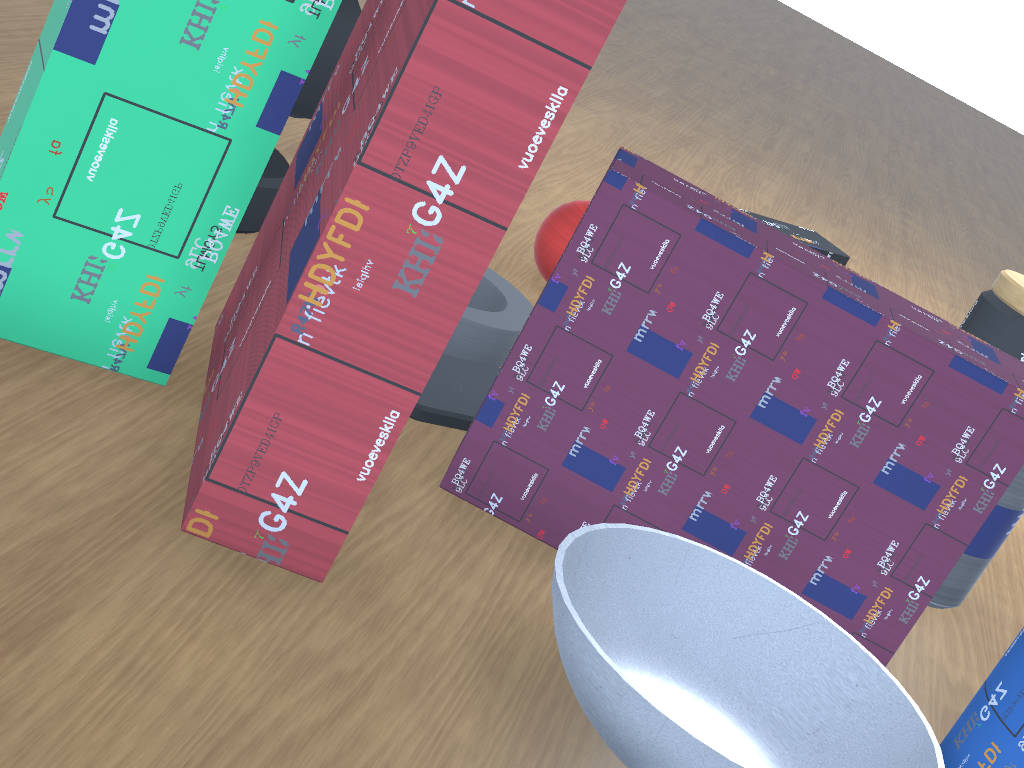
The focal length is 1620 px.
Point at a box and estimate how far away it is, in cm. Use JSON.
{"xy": [746, 407], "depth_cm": 68.9}
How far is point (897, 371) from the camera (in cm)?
67.5
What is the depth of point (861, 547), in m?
0.701
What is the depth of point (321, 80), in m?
0.869
